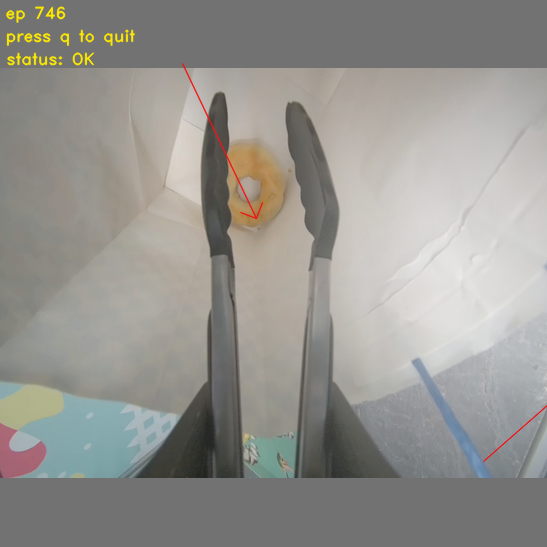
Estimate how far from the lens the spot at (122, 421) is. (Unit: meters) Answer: Approximately 0.670 meters.
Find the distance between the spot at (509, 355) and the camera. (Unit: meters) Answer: 0.233 meters, roughly.
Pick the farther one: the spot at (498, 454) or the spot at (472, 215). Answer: I'd go with the spot at (498, 454).
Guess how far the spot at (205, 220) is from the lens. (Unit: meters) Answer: Roughly 0.089 meters from the viewpoint.
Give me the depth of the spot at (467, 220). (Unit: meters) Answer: It's 0.099 meters away.
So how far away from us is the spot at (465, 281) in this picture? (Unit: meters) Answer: 0.102 meters.
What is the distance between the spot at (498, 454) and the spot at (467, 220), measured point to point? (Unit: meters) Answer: Roughly 0.304 meters in a straight line.
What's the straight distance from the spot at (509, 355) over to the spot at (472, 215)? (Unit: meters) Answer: Around 0.226 meters, point to point.
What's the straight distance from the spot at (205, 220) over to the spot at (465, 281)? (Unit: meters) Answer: Around 0.114 meters, point to point.
